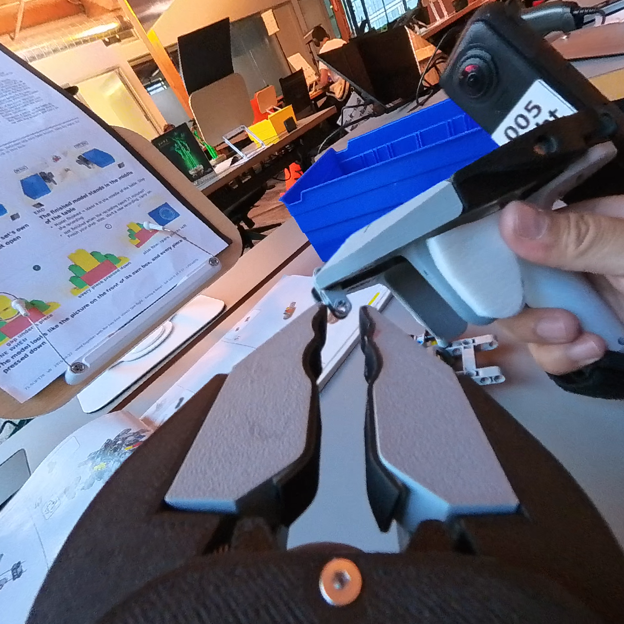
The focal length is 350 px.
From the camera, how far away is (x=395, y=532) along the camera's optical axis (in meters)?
0.174

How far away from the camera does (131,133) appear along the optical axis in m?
0.511

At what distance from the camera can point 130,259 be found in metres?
0.444

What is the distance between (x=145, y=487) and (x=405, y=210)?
0.122 m

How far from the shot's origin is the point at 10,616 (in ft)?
0.798

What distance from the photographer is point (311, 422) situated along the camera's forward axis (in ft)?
0.259

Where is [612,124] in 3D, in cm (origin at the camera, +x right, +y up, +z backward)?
(13.1, 8.1, -14.6)

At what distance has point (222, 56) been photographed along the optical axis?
176.3 cm

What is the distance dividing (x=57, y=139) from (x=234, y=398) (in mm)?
524

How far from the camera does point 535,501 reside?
0.190 feet

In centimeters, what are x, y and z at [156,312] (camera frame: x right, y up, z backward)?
(-17.5, -0.3, -41.6)

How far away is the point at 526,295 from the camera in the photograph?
154mm

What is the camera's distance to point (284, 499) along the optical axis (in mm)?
67

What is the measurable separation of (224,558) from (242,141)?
2.237 meters

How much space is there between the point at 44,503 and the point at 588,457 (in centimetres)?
40.5

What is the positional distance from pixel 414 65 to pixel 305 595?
1.076m

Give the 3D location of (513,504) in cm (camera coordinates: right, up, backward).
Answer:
(3.7, -3.6, -5.8)

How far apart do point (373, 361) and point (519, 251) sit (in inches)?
3.33
